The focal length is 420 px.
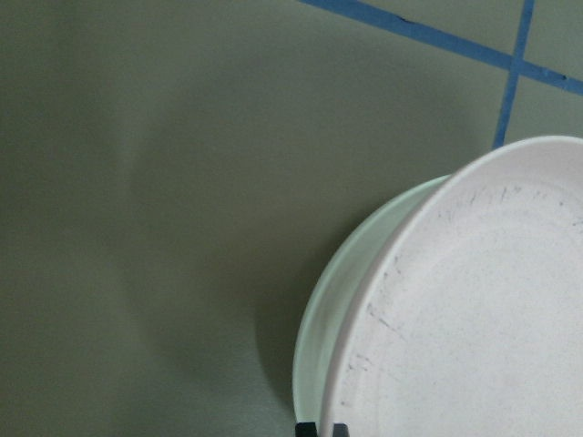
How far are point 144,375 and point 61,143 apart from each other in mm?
111

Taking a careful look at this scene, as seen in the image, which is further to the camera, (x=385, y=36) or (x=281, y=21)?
(x=385, y=36)

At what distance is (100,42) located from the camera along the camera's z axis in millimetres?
174

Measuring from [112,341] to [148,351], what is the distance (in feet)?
0.056

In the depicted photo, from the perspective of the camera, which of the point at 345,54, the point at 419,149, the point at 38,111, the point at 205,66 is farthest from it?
the point at 419,149

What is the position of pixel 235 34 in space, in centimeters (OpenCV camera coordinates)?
(-2.6, -8.5, 19.2)

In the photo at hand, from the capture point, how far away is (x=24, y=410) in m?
0.182

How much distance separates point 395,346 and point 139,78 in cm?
16.1

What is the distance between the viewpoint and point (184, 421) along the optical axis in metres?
0.211

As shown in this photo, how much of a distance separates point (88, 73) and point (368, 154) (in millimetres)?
138

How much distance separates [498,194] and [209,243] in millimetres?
137

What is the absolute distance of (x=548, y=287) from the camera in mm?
217

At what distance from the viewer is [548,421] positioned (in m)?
0.216

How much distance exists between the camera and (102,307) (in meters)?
0.189

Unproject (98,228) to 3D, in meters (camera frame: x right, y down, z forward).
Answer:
(-0.084, 0.003, 0.184)

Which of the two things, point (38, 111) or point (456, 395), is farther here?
point (456, 395)

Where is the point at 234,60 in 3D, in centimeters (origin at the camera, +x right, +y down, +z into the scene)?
(-2.6, -7.3, 19.4)

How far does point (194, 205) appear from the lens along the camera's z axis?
7.76 inches

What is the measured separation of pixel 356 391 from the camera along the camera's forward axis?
177 millimetres

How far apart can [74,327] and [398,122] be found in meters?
0.188

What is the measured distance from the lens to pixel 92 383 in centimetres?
19.2

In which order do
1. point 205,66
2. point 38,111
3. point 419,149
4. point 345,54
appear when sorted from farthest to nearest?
1. point 419,149
2. point 345,54
3. point 205,66
4. point 38,111

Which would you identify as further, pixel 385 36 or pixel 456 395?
pixel 385 36
